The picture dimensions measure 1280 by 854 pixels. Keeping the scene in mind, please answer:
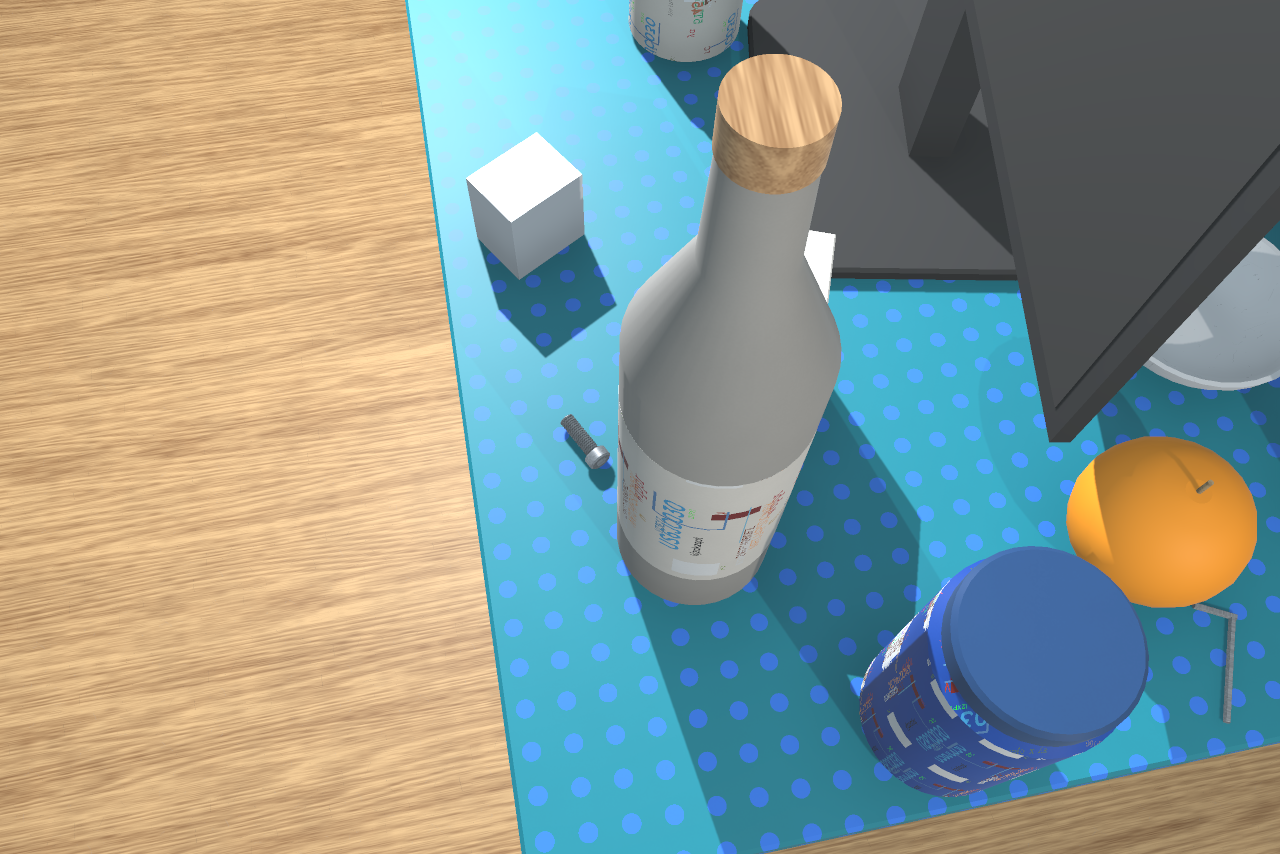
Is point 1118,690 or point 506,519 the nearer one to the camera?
point 1118,690

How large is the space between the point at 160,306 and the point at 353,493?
436 mm

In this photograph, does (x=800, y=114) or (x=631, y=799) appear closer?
(x=800, y=114)

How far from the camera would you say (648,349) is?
0.332 meters

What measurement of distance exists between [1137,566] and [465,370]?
1.126 feet

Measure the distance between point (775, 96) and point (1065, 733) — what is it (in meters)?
0.231

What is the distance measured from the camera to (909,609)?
50.5 cm

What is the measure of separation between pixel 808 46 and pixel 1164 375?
0.295 metres

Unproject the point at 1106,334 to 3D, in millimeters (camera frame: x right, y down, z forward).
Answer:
(156, -31, 344)

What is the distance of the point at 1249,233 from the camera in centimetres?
27.3

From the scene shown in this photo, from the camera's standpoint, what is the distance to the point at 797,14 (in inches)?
26.21

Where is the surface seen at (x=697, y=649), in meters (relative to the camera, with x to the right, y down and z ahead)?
(0.027, 0.106, 0.494)

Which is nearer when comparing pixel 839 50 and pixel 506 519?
pixel 506 519

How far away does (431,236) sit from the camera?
159.9 centimetres

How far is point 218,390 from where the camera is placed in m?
1.473

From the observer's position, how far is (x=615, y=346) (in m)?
0.566

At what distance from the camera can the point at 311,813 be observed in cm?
123.0
